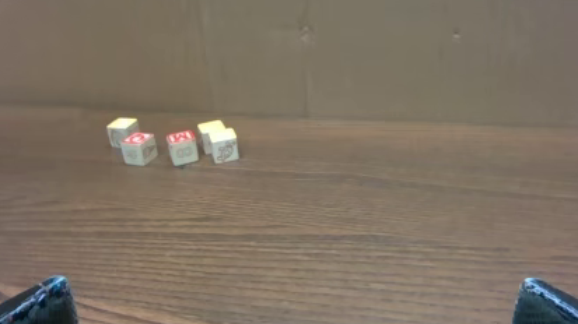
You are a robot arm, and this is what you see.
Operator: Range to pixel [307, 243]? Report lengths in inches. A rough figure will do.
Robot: 16 inches
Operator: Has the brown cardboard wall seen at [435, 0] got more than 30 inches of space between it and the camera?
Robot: no
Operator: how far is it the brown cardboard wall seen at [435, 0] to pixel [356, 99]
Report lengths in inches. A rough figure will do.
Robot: 6 inches
